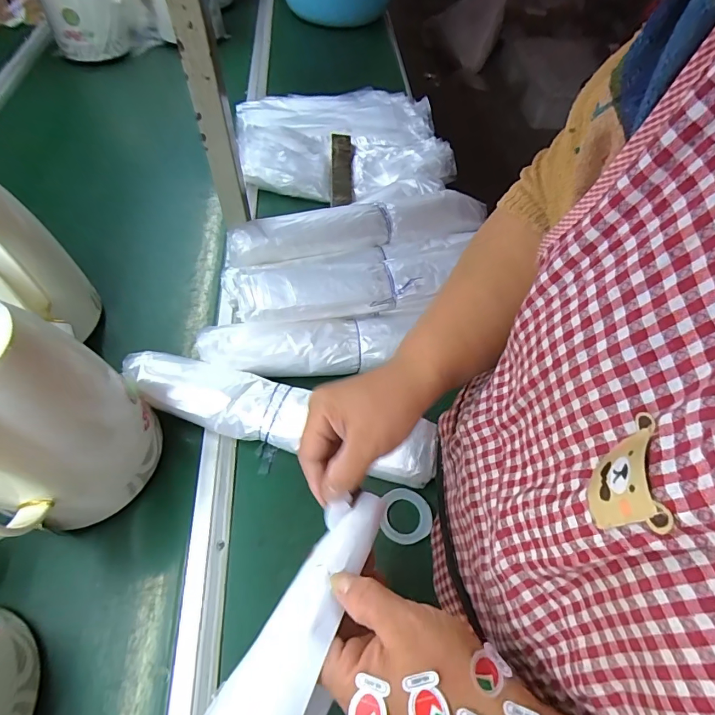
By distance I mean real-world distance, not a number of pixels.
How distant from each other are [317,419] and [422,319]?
113 mm

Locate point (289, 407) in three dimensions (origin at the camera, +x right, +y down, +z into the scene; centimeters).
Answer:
(-7.9, 5.7, 48.6)

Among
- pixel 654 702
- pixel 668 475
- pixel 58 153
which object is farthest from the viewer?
pixel 58 153

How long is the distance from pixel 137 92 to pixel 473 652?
1257mm

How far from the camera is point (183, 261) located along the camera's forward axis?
68.1cm

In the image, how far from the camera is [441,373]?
0.300 metres

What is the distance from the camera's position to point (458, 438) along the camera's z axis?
324 mm

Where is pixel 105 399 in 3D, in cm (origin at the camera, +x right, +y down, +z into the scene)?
(-25.2, 4.2, 42.1)

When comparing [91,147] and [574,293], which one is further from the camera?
[91,147]

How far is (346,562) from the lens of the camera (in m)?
0.271

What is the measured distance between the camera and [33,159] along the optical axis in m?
0.723

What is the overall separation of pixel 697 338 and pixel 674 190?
2.50 inches

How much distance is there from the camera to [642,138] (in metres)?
0.197

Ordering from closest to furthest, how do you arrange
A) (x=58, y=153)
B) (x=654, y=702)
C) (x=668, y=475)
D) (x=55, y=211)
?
(x=668, y=475) < (x=654, y=702) < (x=55, y=211) < (x=58, y=153)

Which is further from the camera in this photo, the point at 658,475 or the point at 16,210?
the point at 16,210

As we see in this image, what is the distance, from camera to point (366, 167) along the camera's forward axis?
30.98 inches

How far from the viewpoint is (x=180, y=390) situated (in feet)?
1.599

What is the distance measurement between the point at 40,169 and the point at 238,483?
661 mm

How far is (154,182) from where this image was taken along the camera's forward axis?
0.826 m

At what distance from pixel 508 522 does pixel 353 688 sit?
0.120 metres

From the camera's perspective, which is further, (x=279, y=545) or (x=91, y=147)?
(x=91, y=147)

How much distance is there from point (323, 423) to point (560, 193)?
0.226 m

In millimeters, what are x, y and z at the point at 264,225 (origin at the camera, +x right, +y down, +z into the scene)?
(-121, -173, 551)
